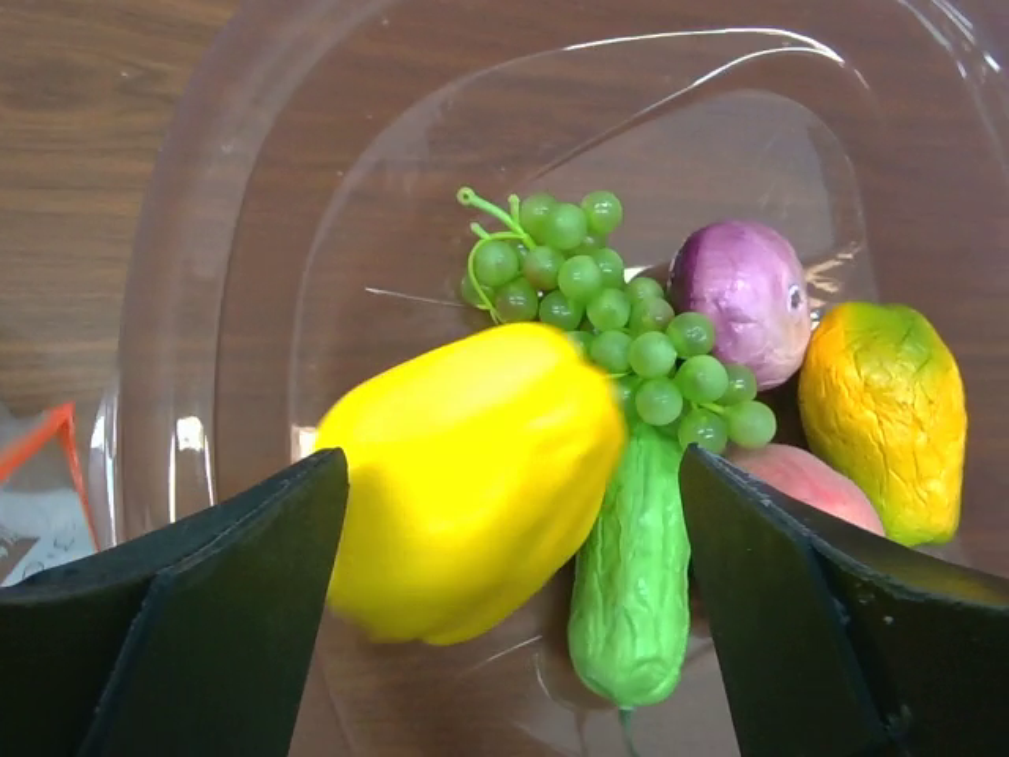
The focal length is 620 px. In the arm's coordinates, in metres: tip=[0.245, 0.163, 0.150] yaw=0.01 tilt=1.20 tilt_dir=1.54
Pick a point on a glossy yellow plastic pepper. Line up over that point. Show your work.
Glossy yellow plastic pepper: pixel (481, 445)
Where the gripper would land: (504, 477)
Gap right in the image ≈ -0.006 m
Gap up in the image ≈ 0.008 m
Image right, in the arm's axes = (cos(yaw), sin(yaw)) = (cos(0.01), sin(0.01)) = (1.000, 0.010)
Image up, in the arm's axes = (-sin(yaw), cos(yaw)) = (-0.010, 1.000)
Move = gap right * image right + gap up * image up = -0.006 * (1.000, 0.010) + 0.008 * (-0.010, 1.000) = (-0.006, 0.008) m
Goal = tip + move = (0.245, 0.163) + (-0.006, 0.008) = (0.239, 0.171) m
Length of the move = sqrt((-0.006)^2 + 0.008^2) = 0.010 m
Lined up before the move (within 0.02 m)? 0.010 < 0.02, so yes
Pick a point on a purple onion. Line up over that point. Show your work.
Purple onion: pixel (733, 272)
Where the gripper would land: (504, 477)
Gap right in the image ≈ 0.100 m
Gap up in the image ≈ 0.097 m
Image right, in the arm's axes = (cos(yaw), sin(yaw)) = (cos(0.01), sin(0.01)) = (1.000, 0.010)
Image up, in the arm's axes = (-sin(yaw), cos(yaw)) = (-0.010, 1.000)
Move = gap right * image right + gap up * image up = 0.100 * (1.000, 0.010) + 0.097 * (-0.010, 1.000) = (0.099, 0.098) m
Goal = tip + move = (0.245, 0.163) + (0.099, 0.098) = (0.344, 0.261) m
Length of the move = sqrt(0.099^2 + 0.098^2) = 0.139 m
Lined up before the move (within 0.02 m)? 0.139 >= 0.02, so no
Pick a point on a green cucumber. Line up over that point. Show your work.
Green cucumber: pixel (628, 626)
Where the gripper would land: (504, 477)
Gap right in the image ≈ 0.051 m
Gap up in the image ≈ -0.042 m
Image right, in the arm's axes = (cos(yaw), sin(yaw)) = (cos(0.01), sin(0.01)) = (1.000, 0.010)
Image up, in the arm's axes = (-sin(yaw), cos(yaw)) = (-0.010, 1.000)
Move = gap right * image right + gap up * image up = 0.051 * (1.000, 0.010) + (-0.042) * (-0.010, 1.000) = (0.051, -0.041) m
Goal = tip + move = (0.245, 0.163) + (0.051, -0.041) = (0.296, 0.122) m
Length of the move = sqrt(0.051^2 + (-0.041)^2) = 0.065 m
Lined up before the move (within 0.02 m)? 0.065 >= 0.02, so no
